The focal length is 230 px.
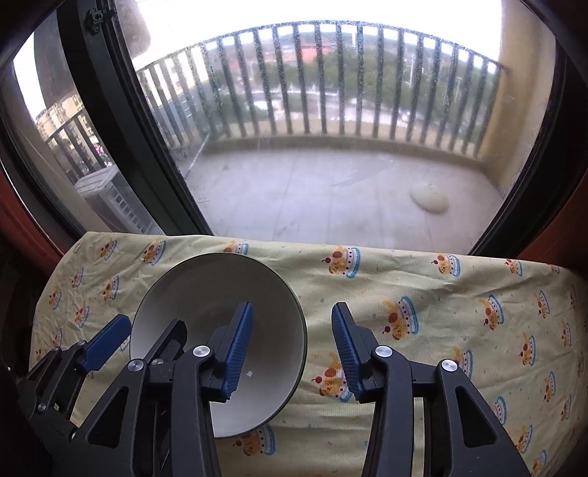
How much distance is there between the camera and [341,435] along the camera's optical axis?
13.4 centimetres

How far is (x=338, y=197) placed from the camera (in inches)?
16.98

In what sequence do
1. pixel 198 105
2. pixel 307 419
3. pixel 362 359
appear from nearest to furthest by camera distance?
1. pixel 362 359
2. pixel 307 419
3. pixel 198 105

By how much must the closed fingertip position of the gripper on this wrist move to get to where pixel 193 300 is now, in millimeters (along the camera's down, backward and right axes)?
(1, -31, -78)

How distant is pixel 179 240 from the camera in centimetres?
26.3

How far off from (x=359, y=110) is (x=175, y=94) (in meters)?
0.30

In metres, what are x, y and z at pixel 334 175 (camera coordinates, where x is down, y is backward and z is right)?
(-0.138, -0.393, 0.078)

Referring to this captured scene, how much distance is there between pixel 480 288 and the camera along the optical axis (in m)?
0.18

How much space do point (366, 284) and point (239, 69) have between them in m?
0.34

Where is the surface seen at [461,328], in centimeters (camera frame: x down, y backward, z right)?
(7.5, -16.4, 16.3)

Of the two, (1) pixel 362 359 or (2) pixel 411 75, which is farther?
(2) pixel 411 75

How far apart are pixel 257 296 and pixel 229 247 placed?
111 mm

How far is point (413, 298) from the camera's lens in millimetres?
188

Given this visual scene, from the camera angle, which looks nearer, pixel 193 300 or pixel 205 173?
pixel 193 300

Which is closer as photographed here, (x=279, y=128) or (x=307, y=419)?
(x=307, y=419)

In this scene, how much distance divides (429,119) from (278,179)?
297 mm

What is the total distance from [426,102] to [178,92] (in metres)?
0.40

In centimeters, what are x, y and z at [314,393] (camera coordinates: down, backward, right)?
(11.5, -15.8, 1.8)

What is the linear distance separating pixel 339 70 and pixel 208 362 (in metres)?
0.35

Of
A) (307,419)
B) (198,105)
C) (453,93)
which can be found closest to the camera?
(307,419)

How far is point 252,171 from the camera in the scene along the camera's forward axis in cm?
41.3

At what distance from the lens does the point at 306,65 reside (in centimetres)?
23.4

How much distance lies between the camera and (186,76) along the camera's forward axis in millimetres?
251

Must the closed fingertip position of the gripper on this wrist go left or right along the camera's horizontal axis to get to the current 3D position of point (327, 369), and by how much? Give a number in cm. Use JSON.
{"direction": "right", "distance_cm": 2.8}

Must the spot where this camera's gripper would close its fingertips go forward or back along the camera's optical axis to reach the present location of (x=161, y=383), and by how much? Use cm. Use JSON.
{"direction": "back", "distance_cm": 6.6}

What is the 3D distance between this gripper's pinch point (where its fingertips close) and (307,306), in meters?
0.07

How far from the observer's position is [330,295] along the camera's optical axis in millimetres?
205
